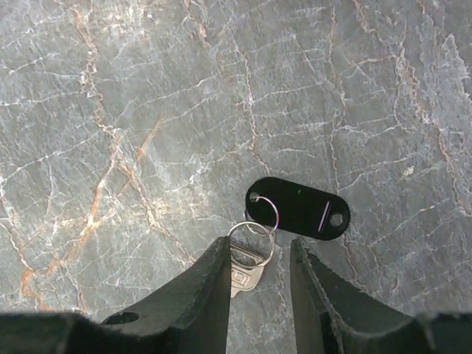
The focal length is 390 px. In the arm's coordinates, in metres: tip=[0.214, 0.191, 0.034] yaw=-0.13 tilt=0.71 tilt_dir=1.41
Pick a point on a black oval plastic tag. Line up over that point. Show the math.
Black oval plastic tag: pixel (314, 211)
Spot straight below the gripper: (258, 226)
Error right in the picture ≈ 0.025 m
Error up in the picture ≈ 0.007 m
Picture right, in the arm's axes = (cos(yaw), sin(yaw)) = (cos(-0.13), sin(-0.13)) = (0.992, -0.130)
Picture up, in the arm's axes = (-sin(yaw), cos(yaw)) = (0.130, 0.992)
Move = error right * picture right + error up * picture up = 0.025 * (0.992, -0.130) + 0.007 * (0.130, 0.992) = (0.026, 0.004) m
New position = tip + move = (0.214, 0.191) + (0.026, 0.004) = (0.240, 0.195) m
Length of the move = sqrt(0.026^2 + 0.004^2) = 0.026 m
Already lined up (within 0.02 m)? 0.026 >= 0.02, so no
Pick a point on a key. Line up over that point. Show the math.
Key: pixel (245, 276)
Spot straight below the gripper: (258, 226)
Error right in the picture ≈ -0.006 m
Error up in the picture ≈ -0.024 m
Picture right, in the arm's axes = (cos(yaw), sin(yaw)) = (cos(-0.13), sin(-0.13)) = (0.992, -0.130)
Picture up, in the arm's axes = (-sin(yaw), cos(yaw)) = (0.130, 0.992)
Move = error right * picture right + error up * picture up = -0.006 * (0.992, -0.130) + (-0.024) * (0.130, 0.992) = (-0.009, -0.023) m
New position = tip + move = (0.214, 0.191) + (-0.009, -0.023) = (0.205, 0.168) m
Length of the move = sqrt((-0.009)^2 + (-0.023)^2) = 0.025 m
Already lined up (within 0.02 m)? 0.025 >= 0.02, so no
